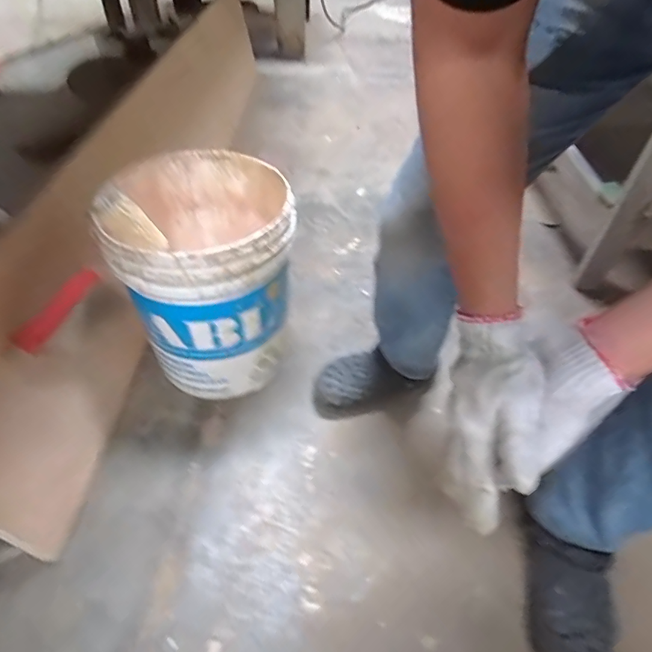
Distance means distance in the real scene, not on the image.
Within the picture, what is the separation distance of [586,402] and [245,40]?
202.1cm

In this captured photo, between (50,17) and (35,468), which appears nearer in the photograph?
(35,468)

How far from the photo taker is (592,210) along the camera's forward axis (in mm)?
1085

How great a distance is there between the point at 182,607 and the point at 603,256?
3.613ft

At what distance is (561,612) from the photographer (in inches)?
24.67

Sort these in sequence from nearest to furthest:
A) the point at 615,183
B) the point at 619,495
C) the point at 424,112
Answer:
the point at 424,112, the point at 619,495, the point at 615,183

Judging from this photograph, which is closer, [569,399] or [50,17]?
[569,399]

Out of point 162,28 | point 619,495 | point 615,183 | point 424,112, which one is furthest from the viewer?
point 162,28

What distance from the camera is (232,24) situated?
5.829ft

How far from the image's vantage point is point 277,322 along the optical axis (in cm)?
80.8

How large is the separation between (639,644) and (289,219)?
976mm

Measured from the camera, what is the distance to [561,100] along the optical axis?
43.2 cm

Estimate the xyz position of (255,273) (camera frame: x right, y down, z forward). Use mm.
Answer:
(-105, -77, 676)

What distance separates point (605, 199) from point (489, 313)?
2.873ft

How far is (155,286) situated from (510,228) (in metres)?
0.484

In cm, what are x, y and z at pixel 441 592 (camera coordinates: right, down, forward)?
(17.0, 39.3, 67.3)

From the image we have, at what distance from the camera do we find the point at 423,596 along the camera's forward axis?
673 millimetres

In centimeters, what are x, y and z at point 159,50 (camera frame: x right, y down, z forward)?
(-63.4, -105.0, 173.9)

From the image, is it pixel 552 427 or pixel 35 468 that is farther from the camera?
pixel 35 468

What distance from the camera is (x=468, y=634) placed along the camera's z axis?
2.080ft

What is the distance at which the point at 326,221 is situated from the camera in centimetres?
128.9

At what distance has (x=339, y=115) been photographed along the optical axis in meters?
1.784

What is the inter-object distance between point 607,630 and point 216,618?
0.529 meters
